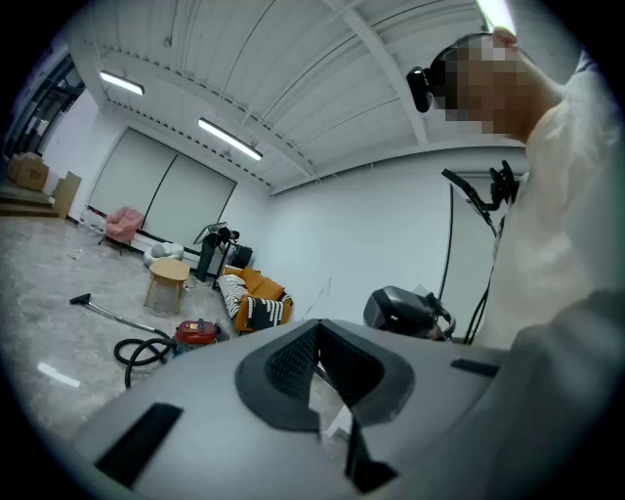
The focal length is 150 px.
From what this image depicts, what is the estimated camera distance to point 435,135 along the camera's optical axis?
3.857ft

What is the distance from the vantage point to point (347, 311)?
145.2 centimetres

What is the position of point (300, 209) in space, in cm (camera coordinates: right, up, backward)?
(-28.9, 72.1, -257.9)

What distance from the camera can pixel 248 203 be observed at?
12.487 feet

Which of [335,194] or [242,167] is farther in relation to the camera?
[242,167]

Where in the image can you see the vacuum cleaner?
(194,331)

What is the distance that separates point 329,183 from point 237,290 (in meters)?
2.261

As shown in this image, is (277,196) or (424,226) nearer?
(424,226)

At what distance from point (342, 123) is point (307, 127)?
53.8cm

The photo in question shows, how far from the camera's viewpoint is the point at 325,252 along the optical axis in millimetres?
1893

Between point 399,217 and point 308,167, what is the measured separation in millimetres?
1974

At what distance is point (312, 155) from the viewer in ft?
7.759

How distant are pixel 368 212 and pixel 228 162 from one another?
3776mm

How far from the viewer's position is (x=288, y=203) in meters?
2.913

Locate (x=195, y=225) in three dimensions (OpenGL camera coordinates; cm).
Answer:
(-306.3, 63.0, -313.4)

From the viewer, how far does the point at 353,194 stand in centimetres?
193.5

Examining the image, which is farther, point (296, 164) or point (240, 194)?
point (240, 194)

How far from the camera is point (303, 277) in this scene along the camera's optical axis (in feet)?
6.490
